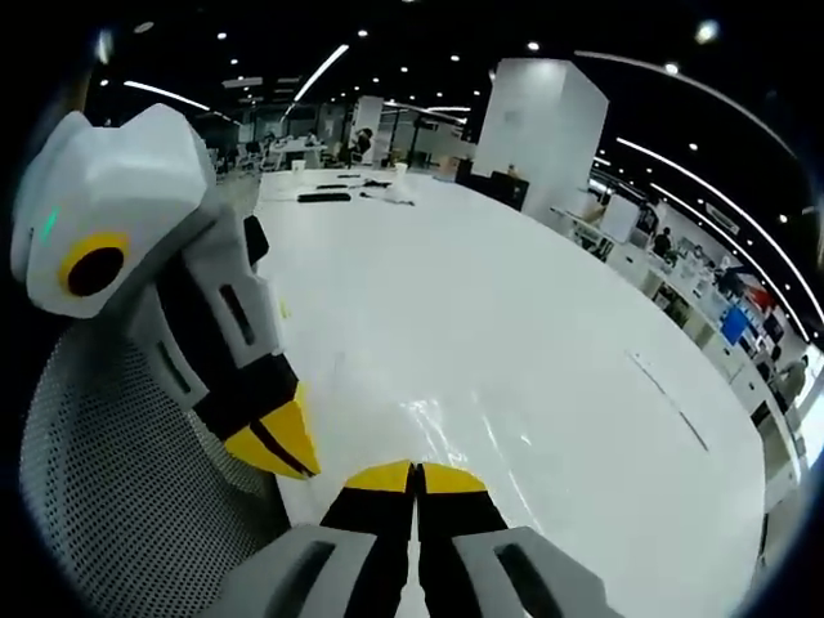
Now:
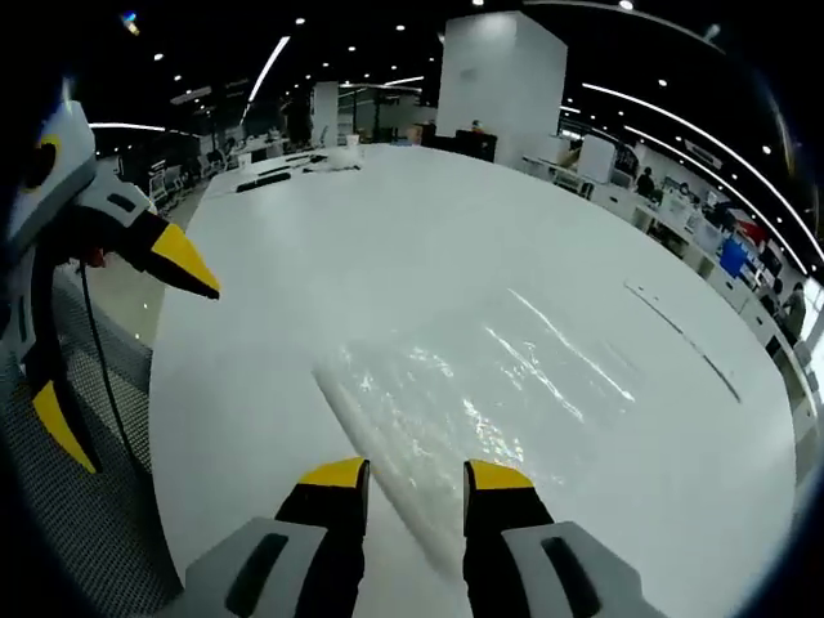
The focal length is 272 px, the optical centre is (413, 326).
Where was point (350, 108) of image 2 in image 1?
[390, 126]
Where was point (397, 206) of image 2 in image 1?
[454, 256]
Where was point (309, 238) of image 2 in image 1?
[389, 275]
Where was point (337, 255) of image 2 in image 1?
[417, 298]
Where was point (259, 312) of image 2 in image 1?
[362, 336]
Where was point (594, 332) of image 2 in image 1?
[597, 386]
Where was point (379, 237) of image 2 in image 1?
[446, 287]
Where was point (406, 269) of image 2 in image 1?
[471, 321]
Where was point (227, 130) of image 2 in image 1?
[267, 124]
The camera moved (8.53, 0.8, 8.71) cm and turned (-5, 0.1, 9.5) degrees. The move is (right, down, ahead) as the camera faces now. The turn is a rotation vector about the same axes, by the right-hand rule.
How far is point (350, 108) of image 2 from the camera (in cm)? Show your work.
Match in image 1: (390, 126)
Lens distortion: too large to triangulate
Depth by eye ≈ 393.6 cm
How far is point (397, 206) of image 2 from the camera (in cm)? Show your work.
Match in image 1: (454, 256)
Lens distortion: too large to triangulate
Depth by eye ≈ 45.2 cm
